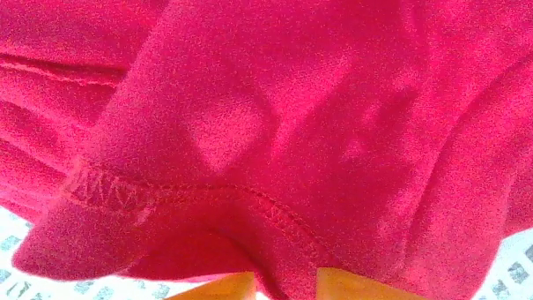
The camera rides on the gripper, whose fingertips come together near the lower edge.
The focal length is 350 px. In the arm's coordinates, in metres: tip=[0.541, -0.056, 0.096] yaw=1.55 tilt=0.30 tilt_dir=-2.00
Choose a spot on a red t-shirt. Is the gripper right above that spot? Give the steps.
Red t-shirt: at (292, 94)
Going straight down, the gripper lands at: (288, 282)
Error right in the picture ≈ 0.003 m
Error up in the picture ≈ 0.052 m
Picture right, in the arm's axes = (cos(yaw), sin(yaw)) = (cos(1.55), sin(1.55)) = (0.021, 1.000)
Picture up, in the arm's axes = (-sin(yaw), cos(yaw)) = (-1.000, 0.021)
Move = error right × picture right + error up × picture up = 0.003 × (0.021, 1.000) + 0.052 × (-1.000, 0.021) = (-0.052, 0.004) m
Target = tip + move = (0.541, -0.056) + (-0.052, 0.004) = (0.489, -0.052) m
Length of the move = √((-0.052)² + 0.004²) = 0.052 m
Lined up (within 0.02 m)? 0.052 ≥ 0.02, so no
